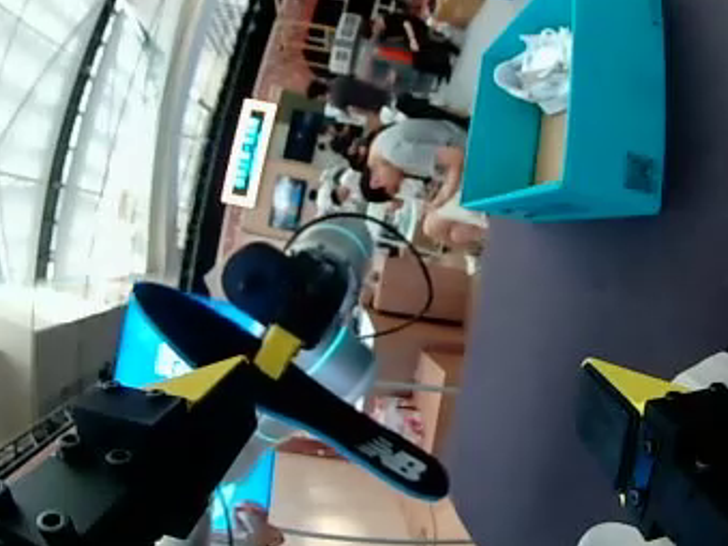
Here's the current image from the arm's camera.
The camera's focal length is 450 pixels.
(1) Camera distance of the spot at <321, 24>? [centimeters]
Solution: 621.6 cm
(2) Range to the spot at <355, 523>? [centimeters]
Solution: 352.5 cm
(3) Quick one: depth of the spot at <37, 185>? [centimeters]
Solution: 453.9 cm
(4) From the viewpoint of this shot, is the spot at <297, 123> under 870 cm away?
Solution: yes
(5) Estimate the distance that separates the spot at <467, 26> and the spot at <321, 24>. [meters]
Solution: 2.818 m
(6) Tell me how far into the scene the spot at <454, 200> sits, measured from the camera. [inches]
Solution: 81.3 in
